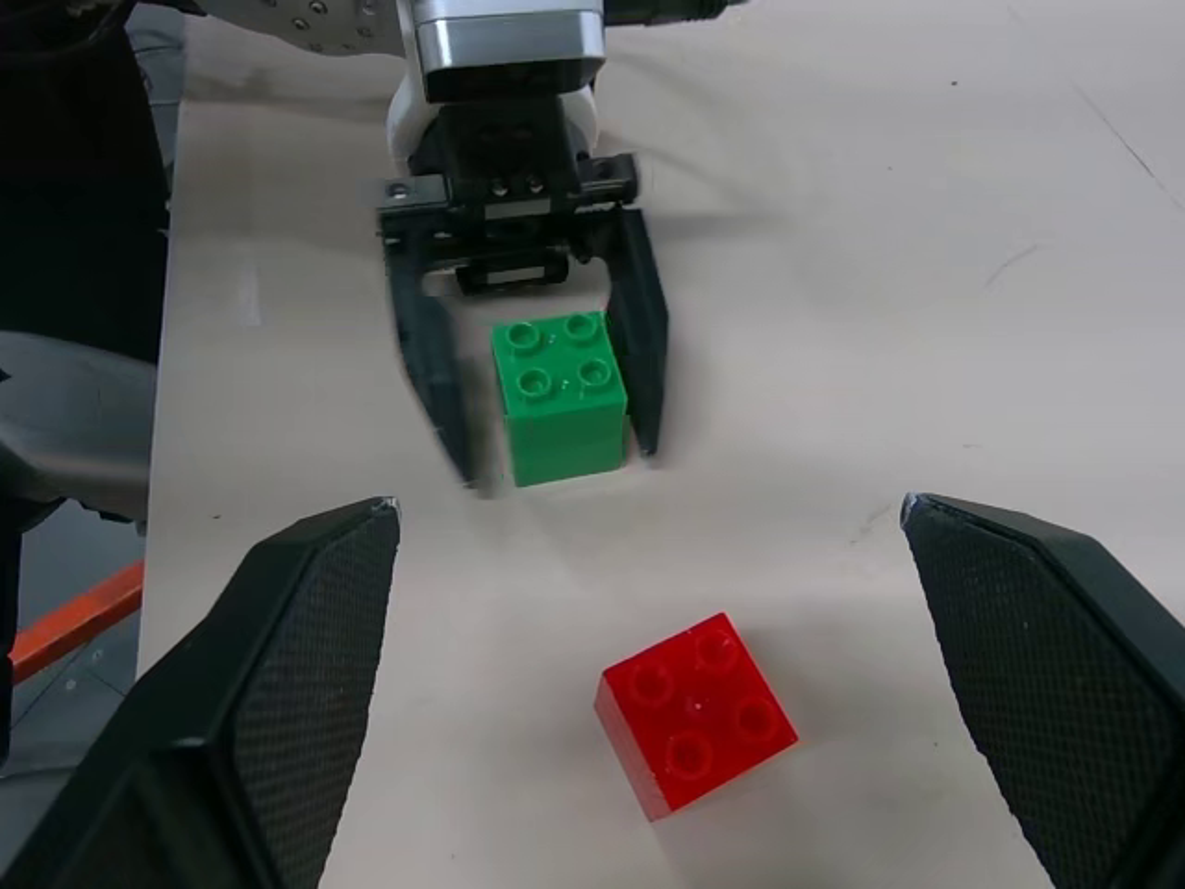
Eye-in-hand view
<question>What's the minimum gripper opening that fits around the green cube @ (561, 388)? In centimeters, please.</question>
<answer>Around 3.1 centimeters, I'd say.</answer>
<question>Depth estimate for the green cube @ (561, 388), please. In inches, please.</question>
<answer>About 7.4 inches.</answer>
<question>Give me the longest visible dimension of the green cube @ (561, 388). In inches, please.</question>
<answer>1.7 inches end to end.</answer>
